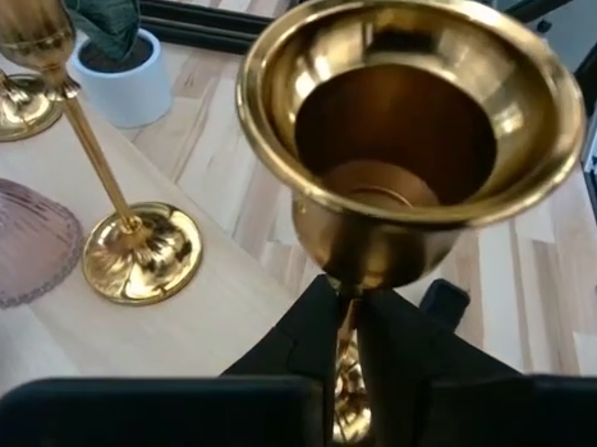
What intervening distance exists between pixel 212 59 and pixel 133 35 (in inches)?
7.18

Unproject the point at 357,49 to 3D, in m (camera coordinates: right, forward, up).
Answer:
(0.012, 0.084, 0.036)

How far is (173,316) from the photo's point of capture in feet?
0.762

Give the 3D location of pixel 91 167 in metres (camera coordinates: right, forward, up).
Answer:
(-0.146, 0.295, 0.039)

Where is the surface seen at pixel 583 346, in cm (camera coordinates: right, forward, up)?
(27.9, 39.4, -12.1)

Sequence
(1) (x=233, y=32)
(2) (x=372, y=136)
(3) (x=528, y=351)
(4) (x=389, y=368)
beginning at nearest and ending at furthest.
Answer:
1. (4) (x=389, y=368)
2. (2) (x=372, y=136)
3. (3) (x=528, y=351)
4. (1) (x=233, y=32)

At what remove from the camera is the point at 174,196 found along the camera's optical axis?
0.277 metres

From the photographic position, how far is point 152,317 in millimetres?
231

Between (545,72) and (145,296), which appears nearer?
(545,72)

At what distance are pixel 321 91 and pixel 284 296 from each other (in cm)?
17.5

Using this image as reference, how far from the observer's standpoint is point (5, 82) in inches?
11.83

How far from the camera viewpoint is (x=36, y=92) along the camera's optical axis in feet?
1.018

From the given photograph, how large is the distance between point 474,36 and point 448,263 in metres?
0.390

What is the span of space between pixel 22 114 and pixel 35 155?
0.034 metres

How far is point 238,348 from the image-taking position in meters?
0.224

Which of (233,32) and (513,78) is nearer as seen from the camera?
(513,78)

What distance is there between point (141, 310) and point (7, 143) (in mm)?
173

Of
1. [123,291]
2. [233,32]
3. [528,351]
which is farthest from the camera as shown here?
[233,32]

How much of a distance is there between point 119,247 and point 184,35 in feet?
1.655

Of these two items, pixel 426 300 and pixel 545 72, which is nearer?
pixel 545 72

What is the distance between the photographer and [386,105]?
90 mm

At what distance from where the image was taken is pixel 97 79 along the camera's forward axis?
0.463 m

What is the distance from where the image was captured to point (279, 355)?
64 millimetres
